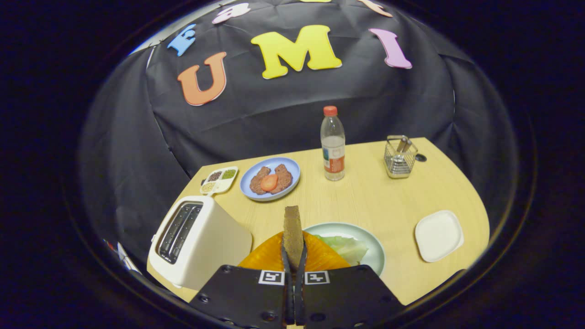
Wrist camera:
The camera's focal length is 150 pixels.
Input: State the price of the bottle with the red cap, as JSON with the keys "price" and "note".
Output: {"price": null, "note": "The photo can't show what the bottle cost."}
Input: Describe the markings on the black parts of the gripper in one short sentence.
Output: They carry square black-and-white markers.
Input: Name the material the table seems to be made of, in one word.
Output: Wood
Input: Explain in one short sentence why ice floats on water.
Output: Ice floats because it is less dense than liquid water.
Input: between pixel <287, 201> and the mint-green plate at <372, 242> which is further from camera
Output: pixel <287, 201>
